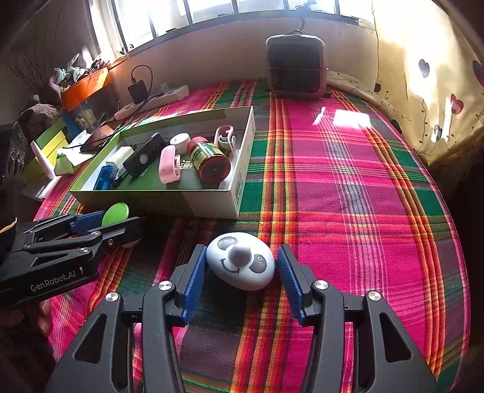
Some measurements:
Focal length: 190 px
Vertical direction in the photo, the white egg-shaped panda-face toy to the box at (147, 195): up.
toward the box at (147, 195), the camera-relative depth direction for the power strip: closer
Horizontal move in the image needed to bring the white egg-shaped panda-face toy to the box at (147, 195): left.
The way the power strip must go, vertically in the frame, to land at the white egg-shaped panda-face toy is down.
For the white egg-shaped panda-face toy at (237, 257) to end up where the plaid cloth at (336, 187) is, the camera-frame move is 92 millimeters right, 45 millimeters up and 56 millimeters forward.
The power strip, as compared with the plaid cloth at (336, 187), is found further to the left in the image.
